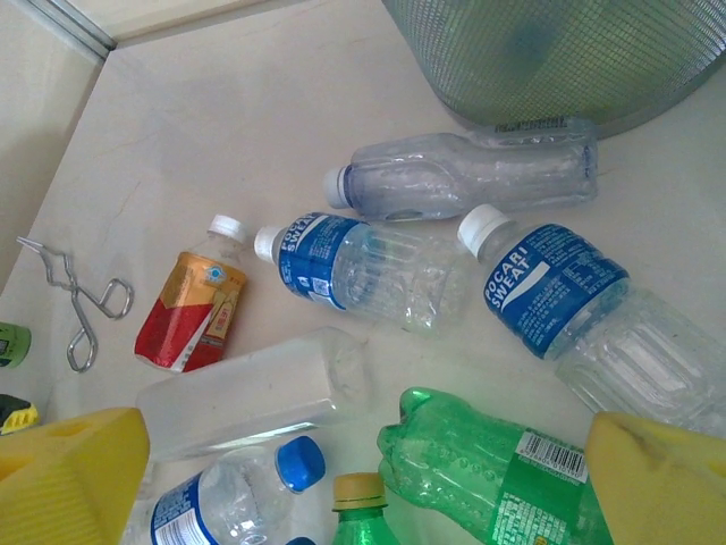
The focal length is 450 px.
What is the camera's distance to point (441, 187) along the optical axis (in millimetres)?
286

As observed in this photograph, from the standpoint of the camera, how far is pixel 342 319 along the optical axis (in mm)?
339

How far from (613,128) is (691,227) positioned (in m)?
0.078

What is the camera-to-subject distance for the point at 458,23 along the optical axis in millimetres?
229

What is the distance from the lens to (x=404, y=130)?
1.210 feet

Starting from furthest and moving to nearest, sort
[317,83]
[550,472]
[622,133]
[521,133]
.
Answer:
[317,83] > [622,133] > [521,133] > [550,472]

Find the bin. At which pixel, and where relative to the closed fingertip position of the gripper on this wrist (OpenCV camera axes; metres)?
[567, 56], offset (0.106, -0.146, 0.135)

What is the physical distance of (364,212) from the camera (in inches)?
12.76

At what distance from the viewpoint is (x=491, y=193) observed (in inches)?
10.71

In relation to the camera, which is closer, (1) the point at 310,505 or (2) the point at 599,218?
(2) the point at 599,218

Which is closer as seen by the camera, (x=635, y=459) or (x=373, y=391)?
(x=635, y=459)

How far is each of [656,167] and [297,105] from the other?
0.314m

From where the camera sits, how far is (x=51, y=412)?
46.0cm

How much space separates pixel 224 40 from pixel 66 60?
325 millimetres

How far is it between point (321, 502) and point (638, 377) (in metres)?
0.211

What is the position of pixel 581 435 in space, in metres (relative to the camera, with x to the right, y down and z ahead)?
(0.122, 0.090, 0.244)

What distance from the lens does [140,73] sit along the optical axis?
0.609 meters

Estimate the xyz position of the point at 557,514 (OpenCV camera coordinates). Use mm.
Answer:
(83, 103, 187)
